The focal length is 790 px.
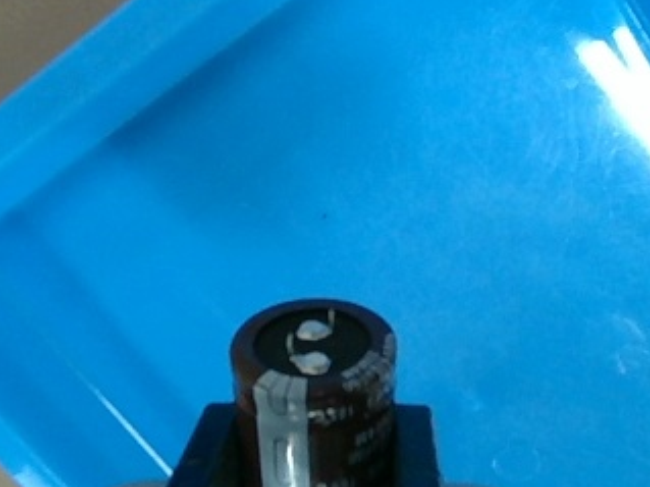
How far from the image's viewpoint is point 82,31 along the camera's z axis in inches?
9.32

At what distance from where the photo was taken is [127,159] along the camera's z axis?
0.816 ft

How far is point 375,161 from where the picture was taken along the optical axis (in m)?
0.240

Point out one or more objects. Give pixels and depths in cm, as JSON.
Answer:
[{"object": "capacitor", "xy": [314, 439], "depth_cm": 13.3}]

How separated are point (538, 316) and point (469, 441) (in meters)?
0.053

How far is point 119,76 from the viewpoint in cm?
20.8

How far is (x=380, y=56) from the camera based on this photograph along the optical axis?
227 mm

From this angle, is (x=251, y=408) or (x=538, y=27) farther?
(x=538, y=27)

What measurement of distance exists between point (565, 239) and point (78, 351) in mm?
168

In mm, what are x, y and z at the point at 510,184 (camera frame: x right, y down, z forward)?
(57, -18, 238)

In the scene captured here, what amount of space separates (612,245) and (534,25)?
73 millimetres

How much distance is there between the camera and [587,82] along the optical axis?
223 millimetres

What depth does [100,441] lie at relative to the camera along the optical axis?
28.1 centimetres

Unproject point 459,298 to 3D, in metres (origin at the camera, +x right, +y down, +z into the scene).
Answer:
(0.044, 0.017, 0.255)

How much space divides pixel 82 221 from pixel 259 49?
8.2cm

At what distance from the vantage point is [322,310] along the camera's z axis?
15.2 centimetres

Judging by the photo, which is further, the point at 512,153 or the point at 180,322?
the point at 180,322

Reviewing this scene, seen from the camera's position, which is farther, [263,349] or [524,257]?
[524,257]
